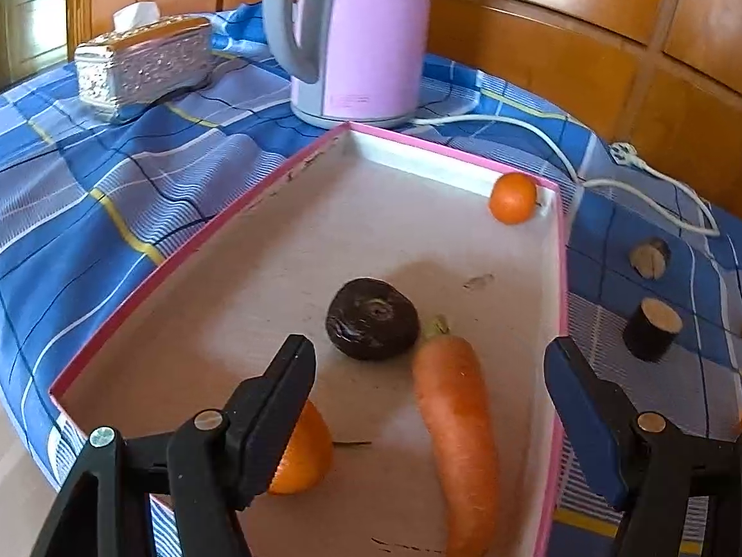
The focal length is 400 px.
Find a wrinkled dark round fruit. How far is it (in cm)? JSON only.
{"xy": [373, 319], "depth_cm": 17.3}
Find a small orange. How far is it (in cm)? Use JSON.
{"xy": [300, 456], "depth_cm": 10.8}
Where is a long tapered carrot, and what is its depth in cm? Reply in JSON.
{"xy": [461, 436], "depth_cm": 13.3}
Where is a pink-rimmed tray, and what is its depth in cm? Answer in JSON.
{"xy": [520, 365], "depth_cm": 19.3}
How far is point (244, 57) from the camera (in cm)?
53.1
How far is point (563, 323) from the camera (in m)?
0.18
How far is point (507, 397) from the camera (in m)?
0.18
